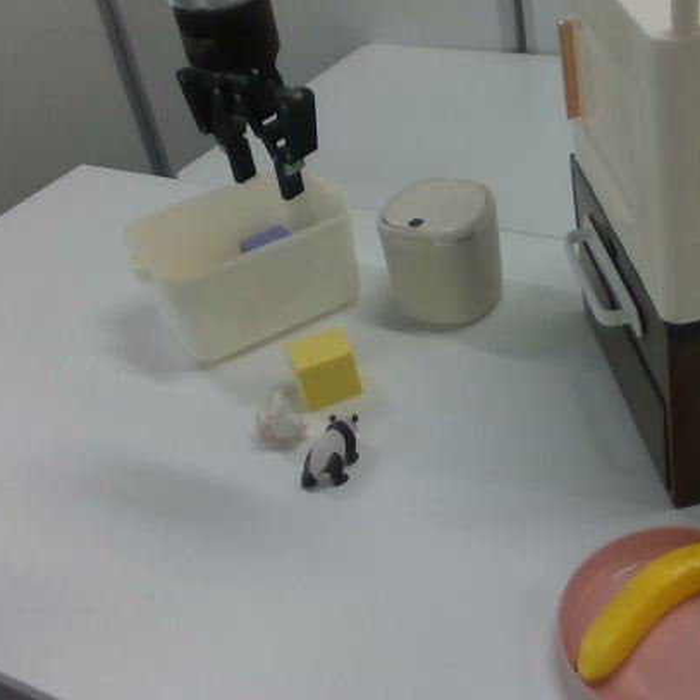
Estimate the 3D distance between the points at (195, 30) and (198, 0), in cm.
3.0
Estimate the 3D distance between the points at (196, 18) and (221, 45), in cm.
2.7
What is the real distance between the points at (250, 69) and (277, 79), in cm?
2.7
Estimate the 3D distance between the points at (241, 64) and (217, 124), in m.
0.088
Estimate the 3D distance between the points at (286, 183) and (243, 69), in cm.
10.7
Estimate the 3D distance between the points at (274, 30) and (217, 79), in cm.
7.0
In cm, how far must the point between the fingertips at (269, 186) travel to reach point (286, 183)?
4.2
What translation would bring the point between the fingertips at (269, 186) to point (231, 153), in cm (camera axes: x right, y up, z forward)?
-3.2, 2.8, -0.6
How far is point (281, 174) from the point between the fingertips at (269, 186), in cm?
4.5
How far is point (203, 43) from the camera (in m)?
0.803
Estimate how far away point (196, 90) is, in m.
0.888
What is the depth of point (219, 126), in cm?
88.5
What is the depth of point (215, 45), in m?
0.802
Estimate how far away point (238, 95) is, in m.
0.839
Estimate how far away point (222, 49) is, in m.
0.804
